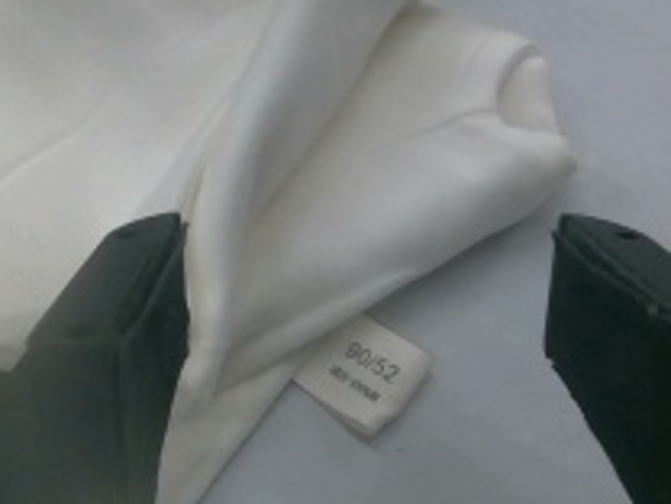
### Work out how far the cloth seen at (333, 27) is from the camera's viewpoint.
15.1 centimeters.

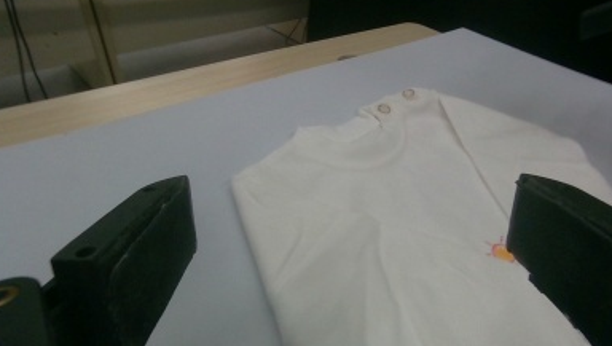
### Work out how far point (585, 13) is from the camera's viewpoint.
29.5 centimeters.

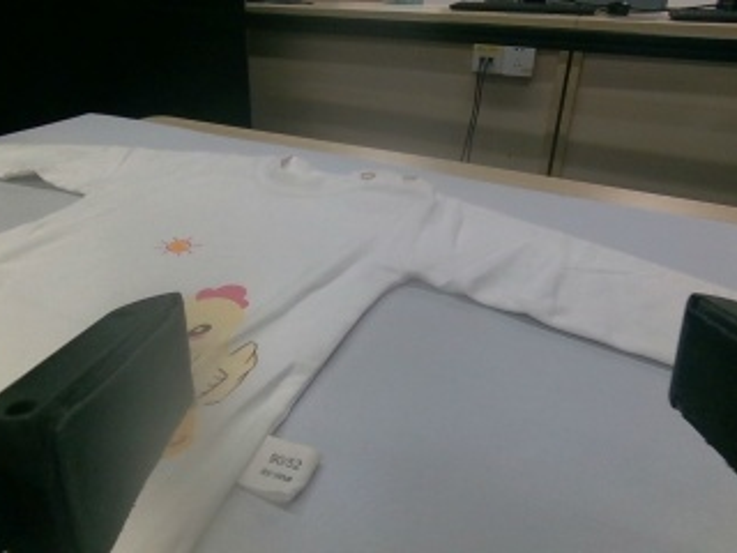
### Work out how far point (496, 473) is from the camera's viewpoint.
18.2 centimeters.

